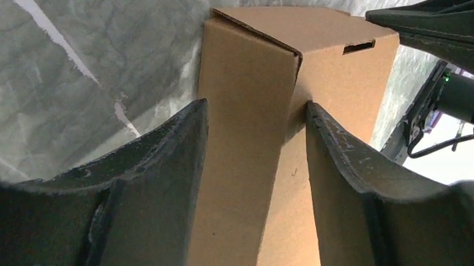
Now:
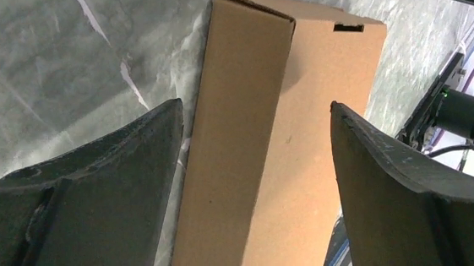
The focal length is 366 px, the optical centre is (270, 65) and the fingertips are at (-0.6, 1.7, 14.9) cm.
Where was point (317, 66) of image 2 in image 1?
[324, 93]
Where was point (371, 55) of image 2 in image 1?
[382, 67]
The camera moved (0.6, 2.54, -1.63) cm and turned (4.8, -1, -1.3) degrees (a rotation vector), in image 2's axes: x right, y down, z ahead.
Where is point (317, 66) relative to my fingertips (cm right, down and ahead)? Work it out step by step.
Match in image 1: (324, 93)
Lens distortion: small
Corrected for the turn = (324, 93) rotated by (-4.8, 1, 1.3) degrees = (330, 126)
Shift in y = 126 - 66 = 60 px
Pixels from centre = 126 - 65 = 61 px
Depth = (focal length * move down - pixels from centre * move ahead) / shift = (366 * 2.54 - 61 * (-1.63)) / 60 = (929.64 - (-99.43)) / 60 = 1029.07 / 60 = 17.2 cm
Right of the camera = (x - centre x) * depth / focal length = (317 - 270) * 17.2 / 366 = 2.2 cm
Down from the camera = (y - centre y) * depth / focal length = (66 - 65) * 17.2 / 366 = 0.0 cm
From the fingertips = (right, down, depth) - fingertips = (2.2, 0.0, 17.2) - (-0.6, 1.7, 14.9) = (2.8, -1.7, 2.3) cm
If I closed now, would that point be between the fingertips? no
